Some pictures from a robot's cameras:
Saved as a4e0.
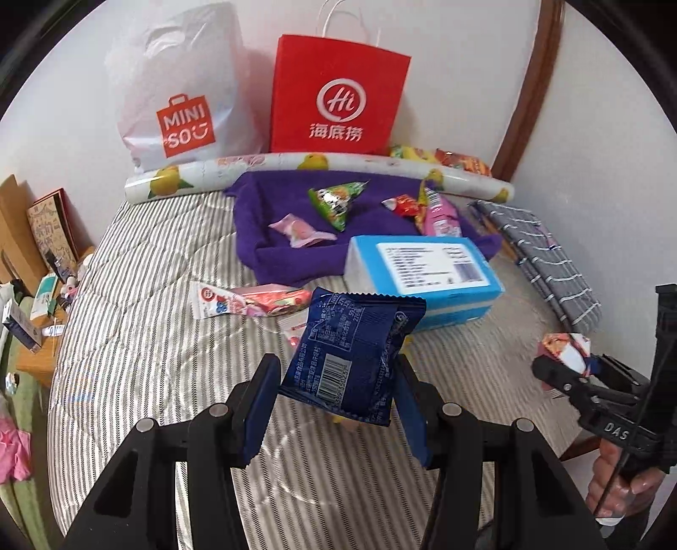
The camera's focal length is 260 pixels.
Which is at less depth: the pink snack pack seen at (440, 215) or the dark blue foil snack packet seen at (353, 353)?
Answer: The dark blue foil snack packet.
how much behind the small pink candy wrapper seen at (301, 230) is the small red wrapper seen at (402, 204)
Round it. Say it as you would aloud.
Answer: Eleven centimetres.
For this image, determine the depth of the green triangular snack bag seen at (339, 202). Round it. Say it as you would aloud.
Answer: Thirty-two centimetres.
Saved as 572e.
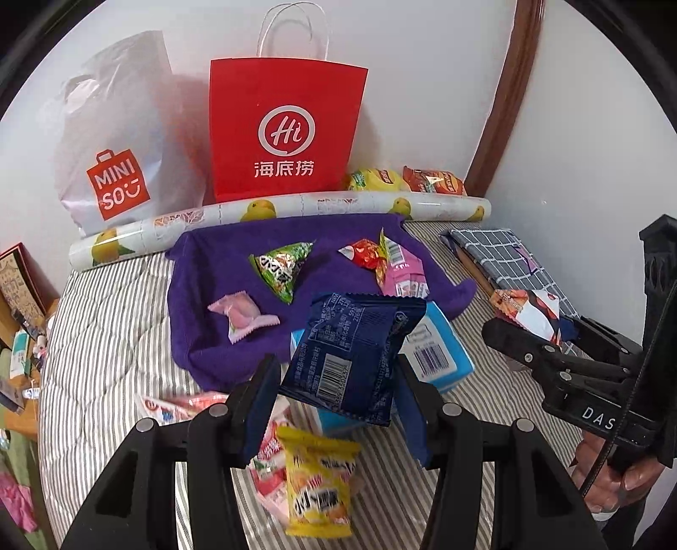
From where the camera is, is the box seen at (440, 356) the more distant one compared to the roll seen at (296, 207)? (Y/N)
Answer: N.
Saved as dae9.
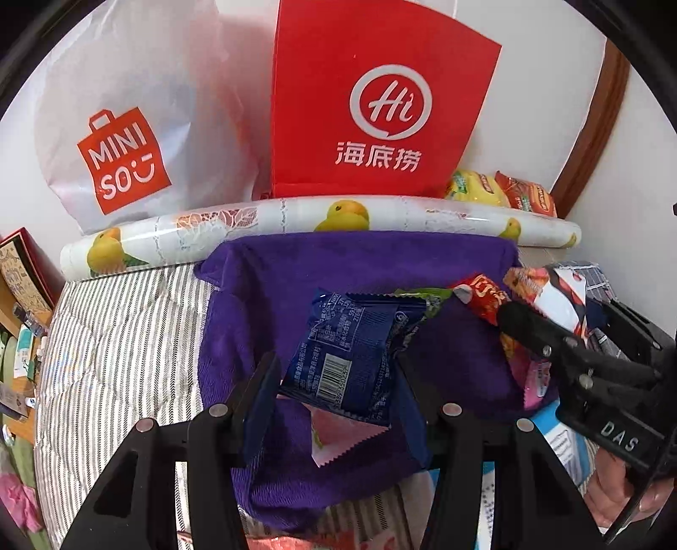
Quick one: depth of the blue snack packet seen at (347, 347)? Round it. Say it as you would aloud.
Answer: Eleven centimetres.
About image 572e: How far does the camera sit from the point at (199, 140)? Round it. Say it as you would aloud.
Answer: Thirty-four centimetres.
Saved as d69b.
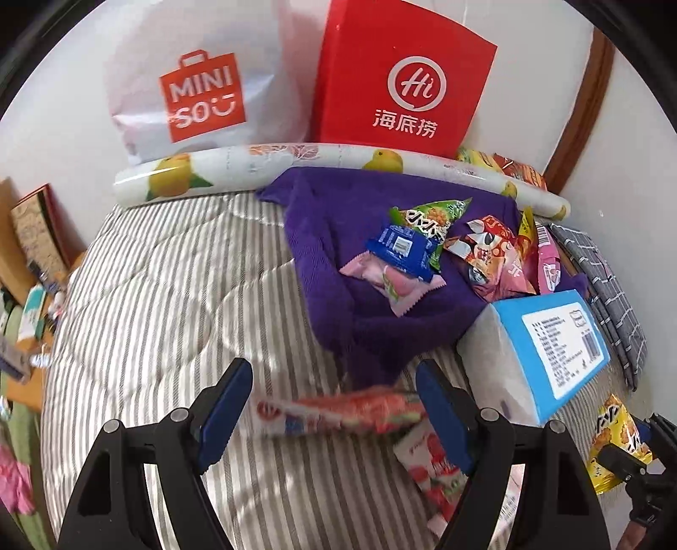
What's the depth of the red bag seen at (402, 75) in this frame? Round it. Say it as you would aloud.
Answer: Twenty-three centimetres.
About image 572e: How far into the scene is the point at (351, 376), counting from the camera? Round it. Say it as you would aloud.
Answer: Eleven centimetres.
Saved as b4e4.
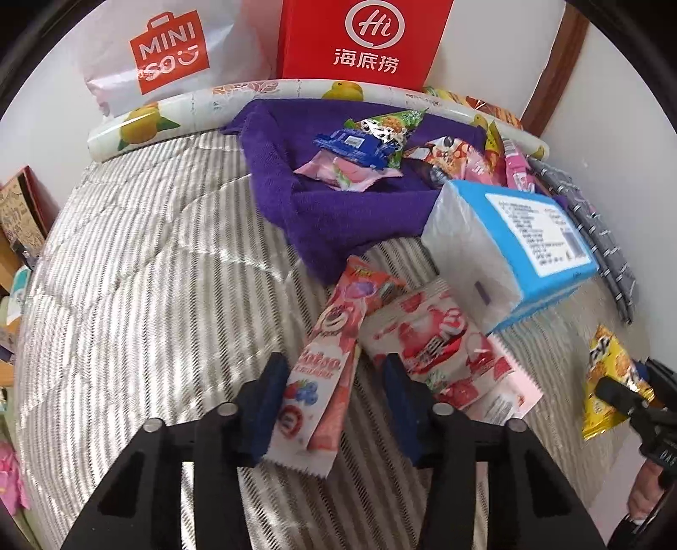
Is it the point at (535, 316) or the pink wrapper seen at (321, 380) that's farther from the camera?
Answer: The point at (535, 316).
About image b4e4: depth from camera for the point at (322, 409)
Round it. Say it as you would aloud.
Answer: Ten centimetres.
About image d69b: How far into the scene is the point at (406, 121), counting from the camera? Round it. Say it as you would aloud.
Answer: Twenty-nine centimetres.
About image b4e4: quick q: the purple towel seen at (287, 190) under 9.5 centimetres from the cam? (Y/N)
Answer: N.
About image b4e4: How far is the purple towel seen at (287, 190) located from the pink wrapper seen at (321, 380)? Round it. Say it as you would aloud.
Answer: Ten centimetres.
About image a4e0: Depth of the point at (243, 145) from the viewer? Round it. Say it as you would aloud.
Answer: Thirty-seven centimetres.
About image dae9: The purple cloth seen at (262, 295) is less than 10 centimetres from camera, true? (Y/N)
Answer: N.
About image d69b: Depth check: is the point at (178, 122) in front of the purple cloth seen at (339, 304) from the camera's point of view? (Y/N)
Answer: N.
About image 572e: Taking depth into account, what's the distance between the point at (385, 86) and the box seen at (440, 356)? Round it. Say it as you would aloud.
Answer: Fifty-one centimetres.
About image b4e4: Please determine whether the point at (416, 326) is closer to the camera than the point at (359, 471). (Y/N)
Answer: N.
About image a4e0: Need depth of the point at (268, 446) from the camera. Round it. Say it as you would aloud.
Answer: Seventeen centimetres.
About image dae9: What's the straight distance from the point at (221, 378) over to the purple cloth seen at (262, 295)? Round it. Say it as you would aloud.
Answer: Nine centimetres.
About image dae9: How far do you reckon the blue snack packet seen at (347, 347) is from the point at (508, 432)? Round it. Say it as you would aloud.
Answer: Seven centimetres.
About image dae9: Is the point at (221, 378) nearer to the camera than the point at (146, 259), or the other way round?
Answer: The point at (221, 378).
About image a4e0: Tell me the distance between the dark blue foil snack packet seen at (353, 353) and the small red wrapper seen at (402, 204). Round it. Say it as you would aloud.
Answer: Thirty-four centimetres.
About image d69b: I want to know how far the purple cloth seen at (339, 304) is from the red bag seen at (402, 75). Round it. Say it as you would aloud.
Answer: Thirty centimetres.
